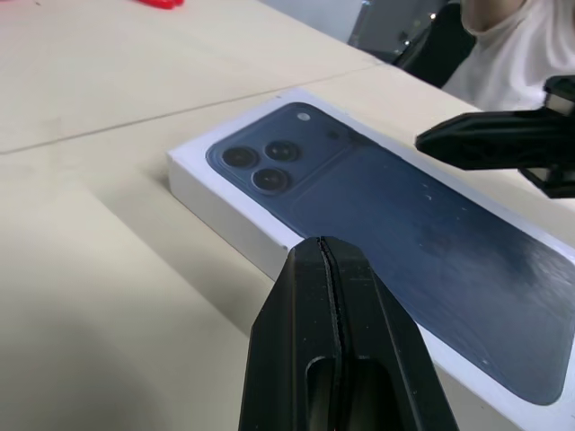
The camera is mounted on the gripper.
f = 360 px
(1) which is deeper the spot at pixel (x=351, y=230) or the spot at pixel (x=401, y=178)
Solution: My answer is the spot at pixel (x=401, y=178).
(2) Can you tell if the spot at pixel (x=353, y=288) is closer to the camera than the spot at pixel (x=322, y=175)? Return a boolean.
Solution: True
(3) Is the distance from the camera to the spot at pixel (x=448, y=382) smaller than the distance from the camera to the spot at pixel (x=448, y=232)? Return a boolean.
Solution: True
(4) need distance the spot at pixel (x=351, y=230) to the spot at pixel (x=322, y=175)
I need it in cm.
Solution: Straight line: 3.4 cm.
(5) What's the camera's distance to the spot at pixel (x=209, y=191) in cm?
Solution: 15.0 cm, roughly.
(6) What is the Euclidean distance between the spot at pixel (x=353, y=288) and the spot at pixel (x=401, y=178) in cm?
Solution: Roughly 11.7 cm.
